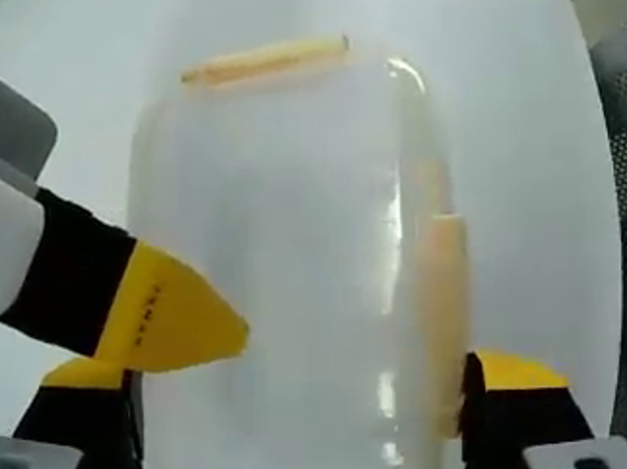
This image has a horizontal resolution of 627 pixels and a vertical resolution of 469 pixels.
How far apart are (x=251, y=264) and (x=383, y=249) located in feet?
0.215

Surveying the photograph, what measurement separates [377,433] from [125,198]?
19.5cm

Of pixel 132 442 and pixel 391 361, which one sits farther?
pixel 391 361

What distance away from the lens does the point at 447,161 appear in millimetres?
177

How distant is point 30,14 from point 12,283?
17.66 inches

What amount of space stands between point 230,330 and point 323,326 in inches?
4.11

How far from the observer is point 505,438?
0.228 ft

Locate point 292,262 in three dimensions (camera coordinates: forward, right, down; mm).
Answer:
(199, -10, 14)

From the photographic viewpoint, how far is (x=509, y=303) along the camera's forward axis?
16.3cm

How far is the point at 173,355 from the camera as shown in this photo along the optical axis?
8.3 centimetres

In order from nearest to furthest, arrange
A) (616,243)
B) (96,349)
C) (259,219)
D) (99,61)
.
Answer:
(96,349) < (616,243) < (259,219) < (99,61)

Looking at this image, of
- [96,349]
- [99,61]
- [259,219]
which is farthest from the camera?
[99,61]

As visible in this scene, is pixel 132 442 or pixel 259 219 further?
pixel 259 219

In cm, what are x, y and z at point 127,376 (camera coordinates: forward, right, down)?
(9.1, -4.6, 3.7)

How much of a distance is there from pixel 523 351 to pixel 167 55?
0.263 metres

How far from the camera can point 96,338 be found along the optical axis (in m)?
0.067

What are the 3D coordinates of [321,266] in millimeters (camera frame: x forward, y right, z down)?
(196, 4, 15)

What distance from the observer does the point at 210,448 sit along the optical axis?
0.695ft

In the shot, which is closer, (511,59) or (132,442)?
(132,442)

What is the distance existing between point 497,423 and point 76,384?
0.095m

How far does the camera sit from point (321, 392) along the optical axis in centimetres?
19.6

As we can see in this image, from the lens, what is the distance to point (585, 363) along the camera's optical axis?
149 millimetres

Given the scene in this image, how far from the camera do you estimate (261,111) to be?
0.689ft
